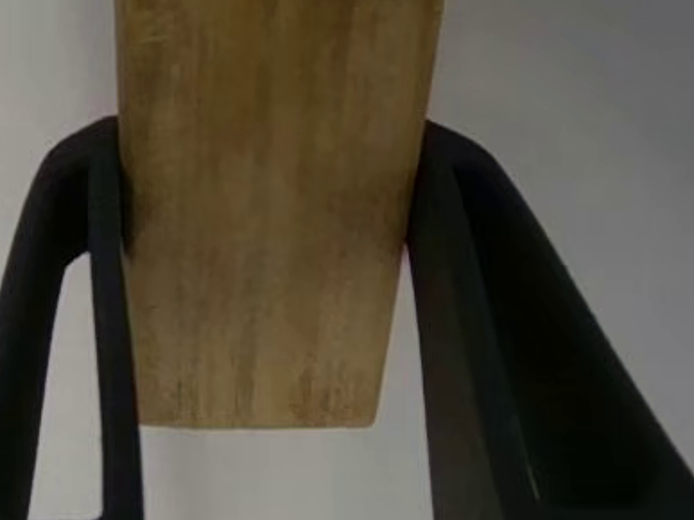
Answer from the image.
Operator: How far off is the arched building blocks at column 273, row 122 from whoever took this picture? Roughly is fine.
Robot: 11 centimeters
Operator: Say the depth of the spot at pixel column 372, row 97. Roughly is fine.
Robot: 11 centimeters
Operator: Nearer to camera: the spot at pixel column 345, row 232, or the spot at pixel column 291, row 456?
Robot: the spot at pixel column 345, row 232
